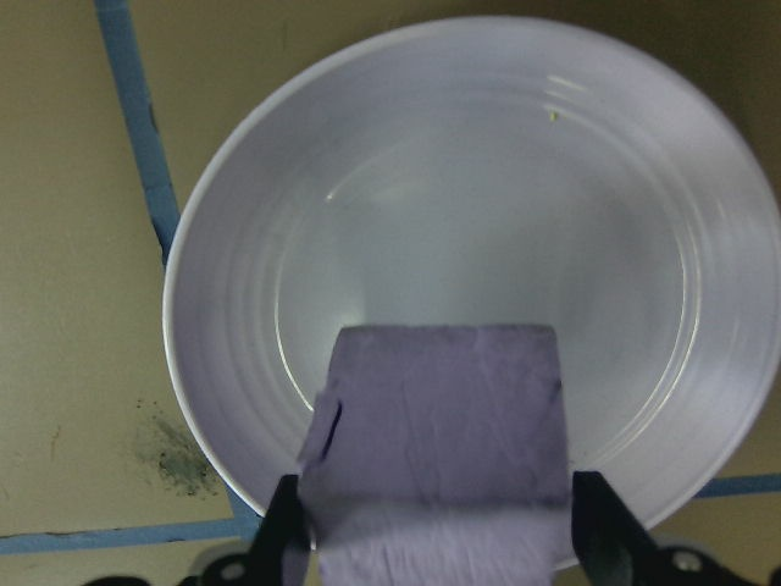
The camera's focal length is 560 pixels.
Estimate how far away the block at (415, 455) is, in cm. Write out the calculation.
Actual span ≈ 6.2 cm
Edges: (299, 455), (566, 455)
Apparent span = 566 - 299 = 267 px
Distance from the camera = focal length * actual span / apparent span = 560 * 6.2 / 267 = 13.0 cm
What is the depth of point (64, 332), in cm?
20.9
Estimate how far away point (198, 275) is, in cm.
17.7
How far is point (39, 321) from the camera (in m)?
0.207
